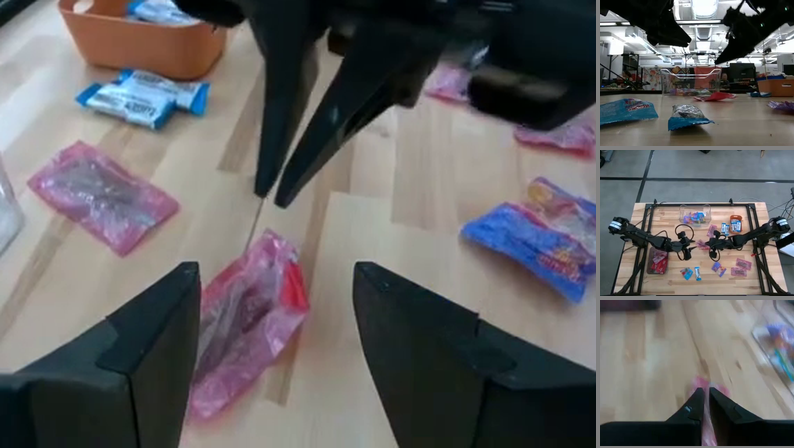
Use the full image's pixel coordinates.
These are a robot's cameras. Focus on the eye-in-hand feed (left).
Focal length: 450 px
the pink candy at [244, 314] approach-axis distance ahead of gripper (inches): 4.9
